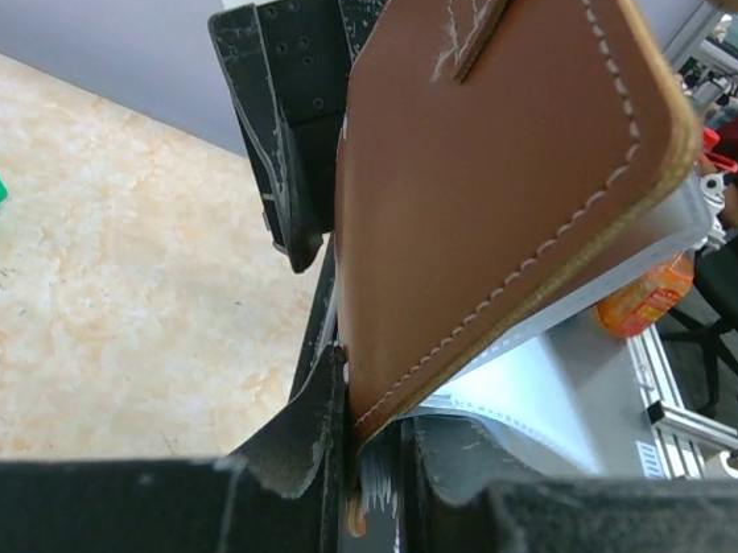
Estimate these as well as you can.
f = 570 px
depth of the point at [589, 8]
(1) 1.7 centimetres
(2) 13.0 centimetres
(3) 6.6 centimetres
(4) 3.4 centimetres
3
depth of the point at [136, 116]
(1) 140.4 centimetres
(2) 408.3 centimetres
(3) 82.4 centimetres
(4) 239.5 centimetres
3
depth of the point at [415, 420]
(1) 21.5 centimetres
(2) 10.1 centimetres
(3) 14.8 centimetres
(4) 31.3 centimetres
2
